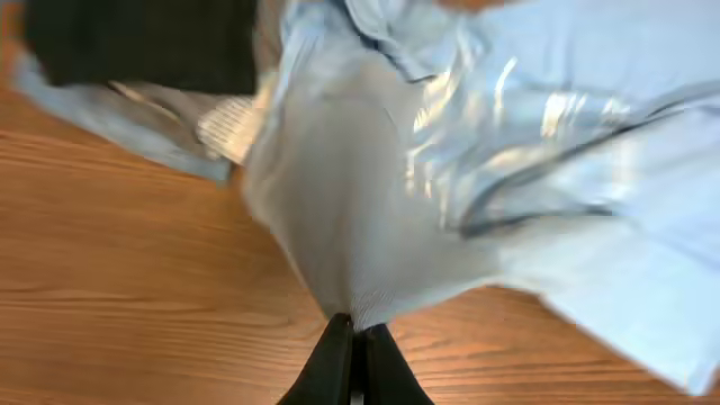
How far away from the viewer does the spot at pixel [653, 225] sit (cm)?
39
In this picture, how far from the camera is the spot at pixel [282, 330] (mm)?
407
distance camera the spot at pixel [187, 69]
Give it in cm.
29
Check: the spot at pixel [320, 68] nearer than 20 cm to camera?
no
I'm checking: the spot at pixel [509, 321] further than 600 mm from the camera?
no
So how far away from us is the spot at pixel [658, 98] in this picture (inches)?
15
